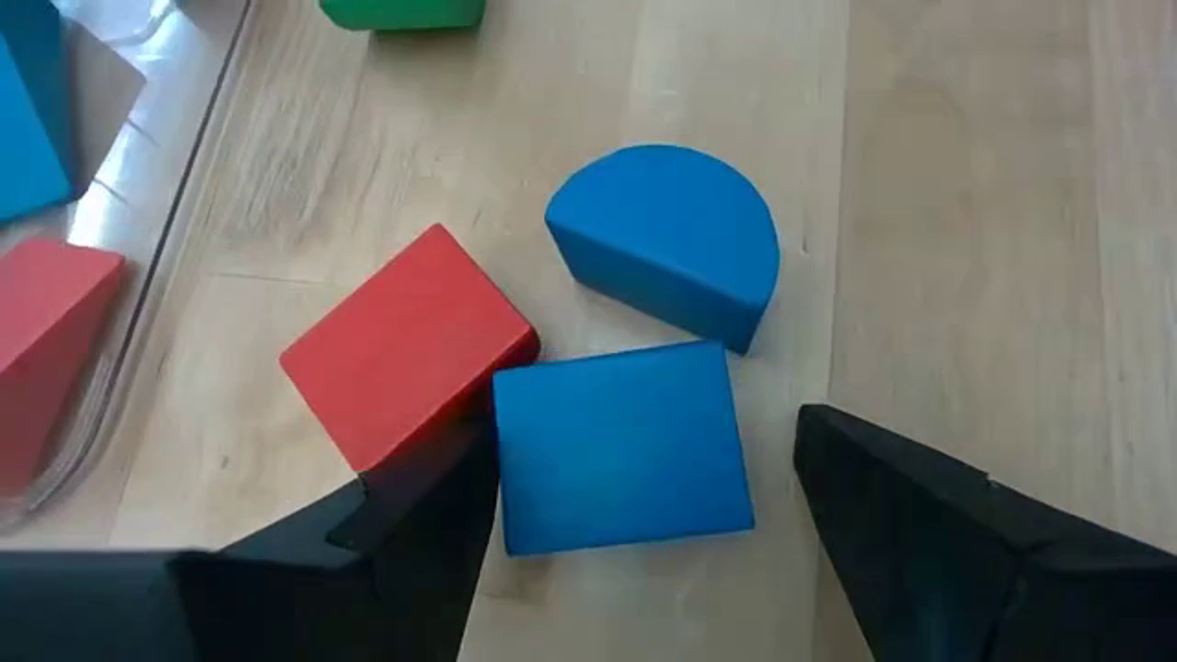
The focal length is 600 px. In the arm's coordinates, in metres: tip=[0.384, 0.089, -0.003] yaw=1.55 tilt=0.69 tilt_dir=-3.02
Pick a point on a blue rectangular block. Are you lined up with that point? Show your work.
Blue rectangular block: at (620, 447)
Going straight down, the gripper lands at: (648, 440)
Offset right in the picture: about -0.003 m
Offset up in the picture: about -0.004 m
Picture right, in the arm's axes = (cos(yaw), sin(yaw)) = (cos(1.55), sin(1.55)) = (0.021, 1.000)
Picture up, in the arm's axes = (-sin(yaw), cos(yaw)) = (-1.000, 0.021)
Move = offset right * picture right + offset up * picture up = -0.003 * (0.021, 1.000) + (-0.004) * (-1.000, 0.021) = (0.004, -0.003) m
Target = tip + move = (0.384, 0.089) + (0.004, -0.003) = (0.388, 0.086) m
Length of the move = sqrt(0.004^2 + (-0.003)^2) = 0.005 m
Lined up (within 0.02 m)? 0.005 < 0.02, so yes
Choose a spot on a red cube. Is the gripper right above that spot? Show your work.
Red cube: at (409, 346)
Going straight down, the gripper lands at: (648, 440)
Offset right in the picture: about -0.038 m
Offset up in the picture: about 0.013 m
Picture right, in the arm's axes = (cos(yaw), sin(yaw)) = (cos(1.55), sin(1.55)) = (0.021, 1.000)
Picture up, in the arm's axes = (-sin(yaw), cos(yaw)) = (-1.000, 0.021)
Move = offset right * picture right + offset up * picture up = -0.038 * (0.021, 1.000) + 0.013 * (-1.000, 0.021) = (-0.014, -0.038) m
Target = tip + move = (0.384, 0.089) + (-0.014, -0.038) = (0.370, 0.051) m
Length of the move = sqrt((-0.014)^2 + (-0.038)^2) = 0.040 m
Lined up (within 0.02 m)? 0.040 >= 0.02, so no
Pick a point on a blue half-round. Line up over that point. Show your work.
Blue half-round: at (672, 241)
Going straight down, the gripper lands at: (648, 440)
Offset right in the picture: about 0.005 m
Offset up in the picture: about 0.025 m
Picture right, in the arm's axes = (cos(yaw), sin(yaw)) = (cos(1.55), sin(1.55)) = (0.021, 1.000)
Picture up, in the arm's axes = (-sin(yaw), cos(yaw)) = (-1.000, 0.021)
Move = offset right * picture right + offset up * picture up = 0.005 * (0.021, 1.000) + 0.025 * (-1.000, 0.021) = (-0.025, 0.006) m
Target = tip + move = (0.384, 0.089) + (-0.025, 0.006) = (0.359, 0.095) m
Length of the move = sqrt((-0.025)^2 + 0.006^2) = 0.026 m
Lined up before moving (within 0.02 m)? 0.026 >= 0.02, so no
